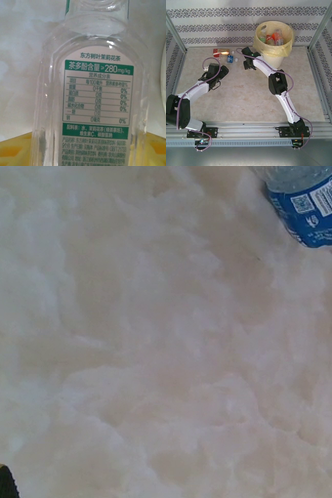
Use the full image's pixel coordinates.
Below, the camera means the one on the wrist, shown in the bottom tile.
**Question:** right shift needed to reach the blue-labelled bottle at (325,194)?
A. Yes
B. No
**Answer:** A

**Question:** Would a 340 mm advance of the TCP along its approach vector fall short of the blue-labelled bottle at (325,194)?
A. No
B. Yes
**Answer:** A

